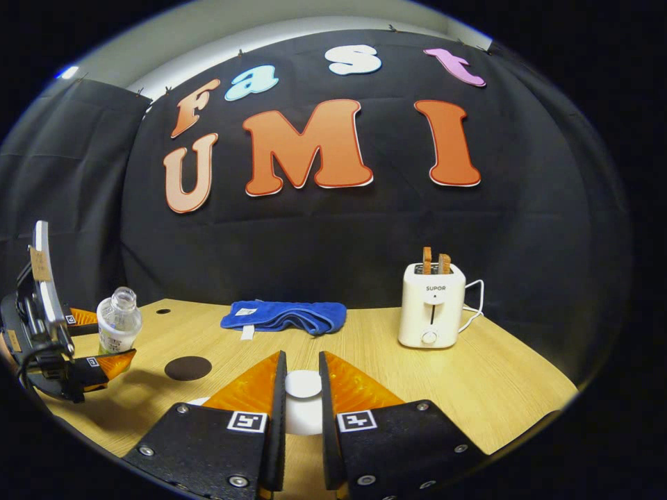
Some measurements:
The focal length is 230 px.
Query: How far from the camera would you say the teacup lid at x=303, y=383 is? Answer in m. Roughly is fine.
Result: 0.11 metres
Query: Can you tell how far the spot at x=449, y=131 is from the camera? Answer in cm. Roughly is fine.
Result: 44 centimetres
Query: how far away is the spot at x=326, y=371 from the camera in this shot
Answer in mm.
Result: 113 millimetres
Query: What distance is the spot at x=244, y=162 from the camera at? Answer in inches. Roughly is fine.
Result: 23 inches
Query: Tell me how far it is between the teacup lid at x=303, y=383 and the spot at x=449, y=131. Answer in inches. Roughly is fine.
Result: 25 inches
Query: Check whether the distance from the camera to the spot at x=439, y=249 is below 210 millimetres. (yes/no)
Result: no
